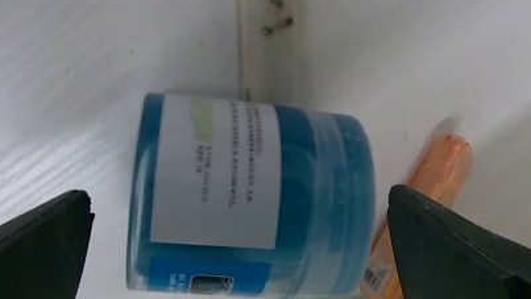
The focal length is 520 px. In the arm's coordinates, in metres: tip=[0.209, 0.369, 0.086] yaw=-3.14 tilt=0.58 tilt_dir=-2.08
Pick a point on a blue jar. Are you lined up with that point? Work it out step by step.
Blue jar: at (252, 195)
Going straight down, the gripper lands at: (238, 201)
Offset right in the image ≈ 0.003 m
Offset up in the image ≈ 0.003 m
Image right, in the arm's axes = (cos(yaw), sin(yaw)) = (cos(-3.14), sin(-3.14)) = (-1.000, -0.002)
Image up, in the arm's axes = (-sin(yaw), cos(yaw)) = (0.002, -1.000)
Move = offset right * image right + offset up * image up = 0.003 * (-1.000, -0.002) + 0.003 * (0.002, -1.000) = (-0.003, -0.003) m
New position = tip + move = (0.209, 0.369) + (-0.003, -0.003) = (0.206, 0.366) m
Distance to move = sqrt((-0.003)^2 + (-0.003)^2) = 0.004 m
Lined up (within 0.02 m)? 0.004 < 0.02, so yes
